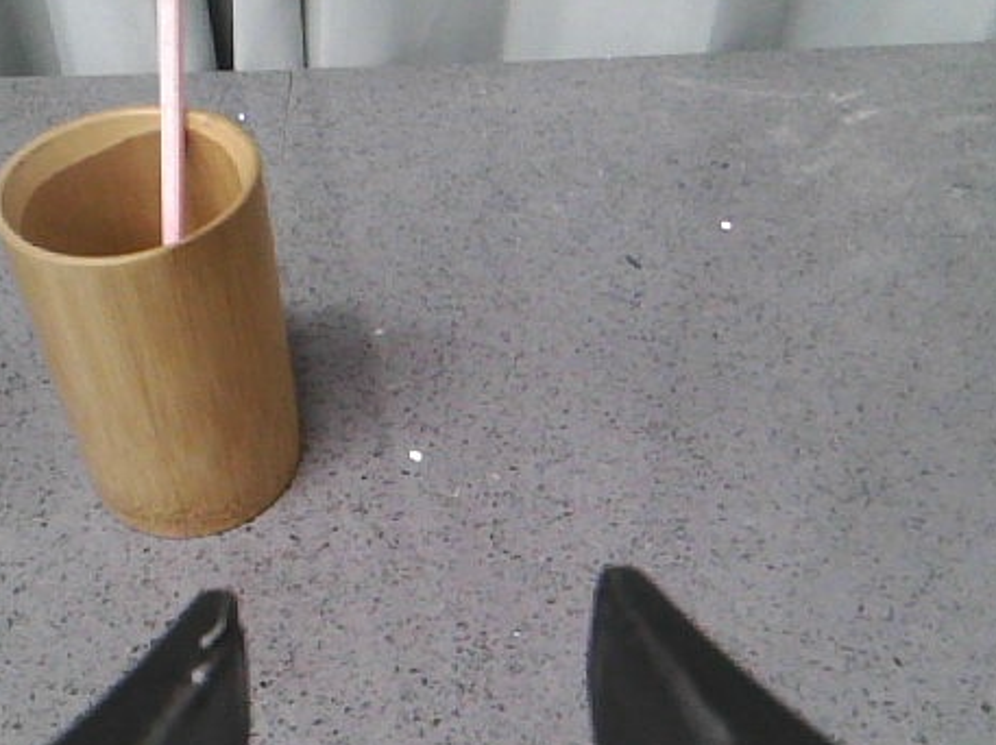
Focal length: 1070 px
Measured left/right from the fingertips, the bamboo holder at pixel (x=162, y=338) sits eight centimetres left.
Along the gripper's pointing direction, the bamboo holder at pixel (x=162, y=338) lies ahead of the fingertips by twenty centimetres.
